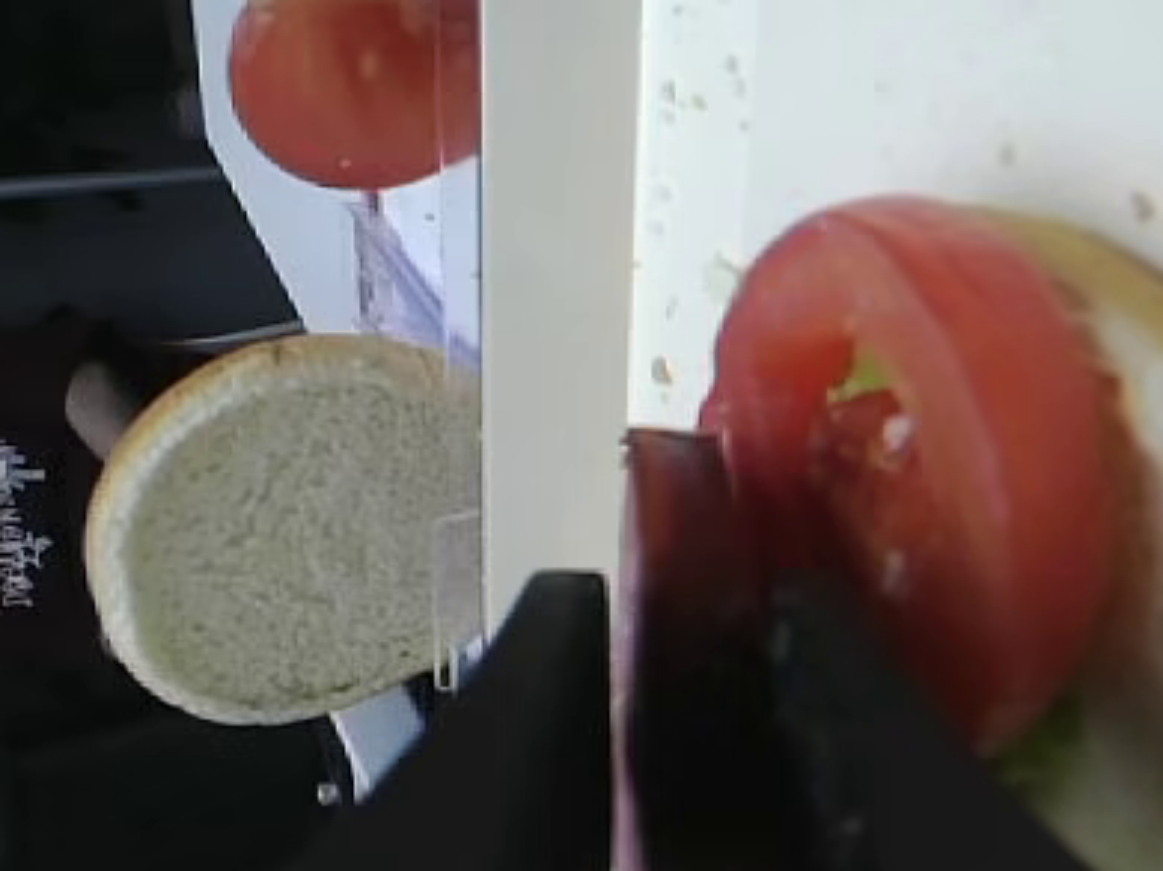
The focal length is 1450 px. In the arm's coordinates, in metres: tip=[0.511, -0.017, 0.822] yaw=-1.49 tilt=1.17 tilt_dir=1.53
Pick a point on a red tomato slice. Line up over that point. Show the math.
Red tomato slice: pixel (953, 450)
Spot straight below the gripper: (1153, 583)
Error right in the image ≈ 0.005 m (measured in the arm's xy plane; from this camera angle, the point appears left of the landing spot)
Error up in the image ≈ 0.020 m
Image right, in the arm's axes = (cos(yaw), sin(yaw)) = (cos(-1.49), sin(-1.49)) = (0.081, -0.997)
Image up, in the arm's axes = (-sin(yaw), cos(yaw)) = (0.997, 0.081)
Move = error right * image right + error up * image up = 0.005 * (0.081, -0.997) + 0.020 * (0.997, 0.081) = (0.020, -0.003) m
Target = tip + move = (0.511, -0.017) + (0.020, -0.003) = (0.531, -0.020) m
Distance to move = sqrt(0.020^2 + (-0.003)^2) = 0.02022 m
Lined up already (within 0.02 m)? 0.02022 >= 0.02, so no
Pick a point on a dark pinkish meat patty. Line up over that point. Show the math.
Dark pinkish meat patty: pixel (691, 807)
Spot straight below the gripper: (1153, 583)
Error right in the image ≈ 0.013 m (measured in the arm's xy plane; from this camera angle, the point appears left of the landing spot)
Error up in the image ≈ -0.001 m
Image right, in the arm's axes = (cos(yaw), sin(yaw)) = (cos(-1.49), sin(-1.49)) = (0.081, -0.997)
Image up, in the arm's axes = (-sin(yaw), cos(yaw)) = (0.997, 0.081)
Move = error right * image right + error up * image up = 0.013 * (0.081, -0.997) + (-0.001) * (0.997, 0.081) = (0.000, -0.013) m
Target = tip + move = (0.511, -0.017) + (0.000, -0.013) = (0.511, -0.030) m
Distance to move = sqrt(0.000^2 + (-0.013)^2) = 0.013 m
Lined up already (within 0.02 m)? 0.013 < 0.02, so yes
